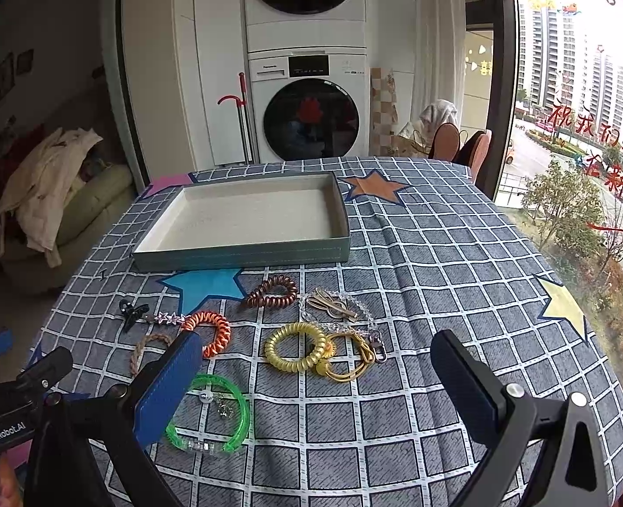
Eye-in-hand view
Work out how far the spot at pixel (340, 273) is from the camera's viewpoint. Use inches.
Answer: 12.3 inches.
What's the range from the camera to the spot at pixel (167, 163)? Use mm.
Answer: 1082 millimeters.
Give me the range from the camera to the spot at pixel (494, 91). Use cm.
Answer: 79.9 centimeters.
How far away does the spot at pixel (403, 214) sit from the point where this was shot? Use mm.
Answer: 409 millimeters.
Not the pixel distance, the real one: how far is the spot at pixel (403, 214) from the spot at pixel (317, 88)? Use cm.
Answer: 108.8 centimeters.
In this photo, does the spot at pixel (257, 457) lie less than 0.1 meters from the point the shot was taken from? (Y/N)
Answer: N.
